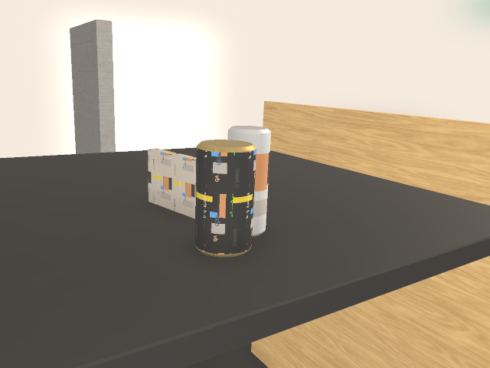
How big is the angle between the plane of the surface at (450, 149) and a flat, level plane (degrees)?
Around 90°.
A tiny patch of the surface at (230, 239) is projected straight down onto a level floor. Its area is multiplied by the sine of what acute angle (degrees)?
Around 0°.
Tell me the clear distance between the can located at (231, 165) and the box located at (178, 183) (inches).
Around 3.0 inches.
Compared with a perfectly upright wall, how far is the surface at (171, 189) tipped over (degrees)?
Around 0°.
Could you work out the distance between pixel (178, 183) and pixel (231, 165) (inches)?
Around 7.3 inches.
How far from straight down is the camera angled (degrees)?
Around 77°.
